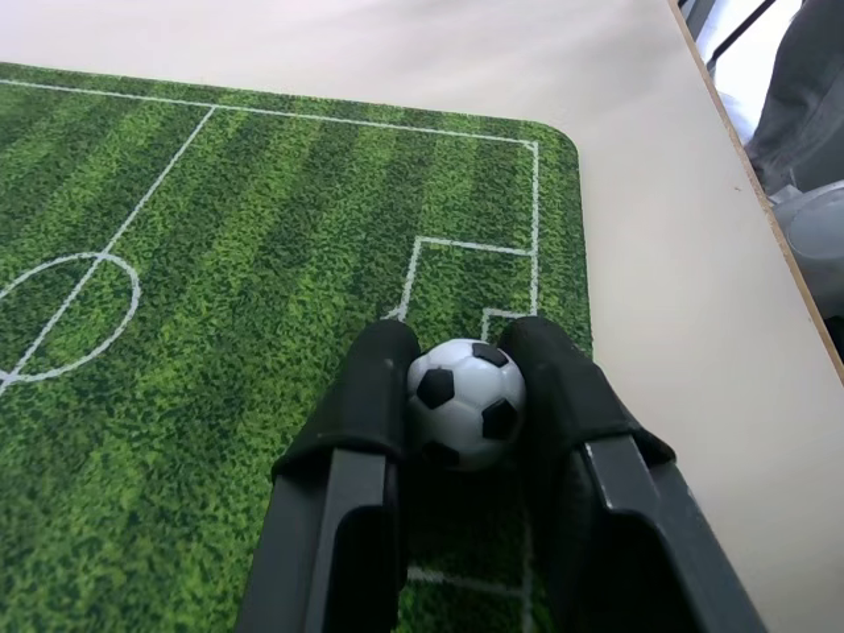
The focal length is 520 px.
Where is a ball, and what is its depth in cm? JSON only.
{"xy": [464, 404], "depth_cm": 7.6}
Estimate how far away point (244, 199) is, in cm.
14.5
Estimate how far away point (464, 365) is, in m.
0.079
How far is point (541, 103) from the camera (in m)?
0.181
